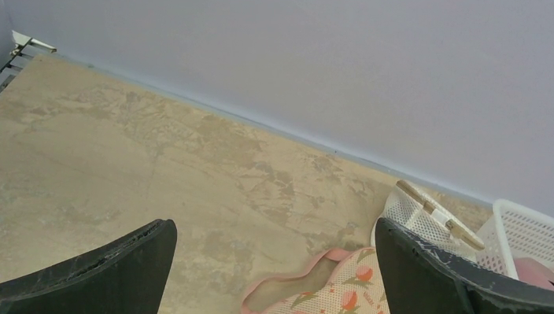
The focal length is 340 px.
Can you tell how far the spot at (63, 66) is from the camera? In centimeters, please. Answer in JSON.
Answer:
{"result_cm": 54.5}
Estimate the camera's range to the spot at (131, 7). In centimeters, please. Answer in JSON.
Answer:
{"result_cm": 49.7}
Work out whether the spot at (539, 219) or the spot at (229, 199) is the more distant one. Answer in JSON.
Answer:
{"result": "spot at (539, 219)"}
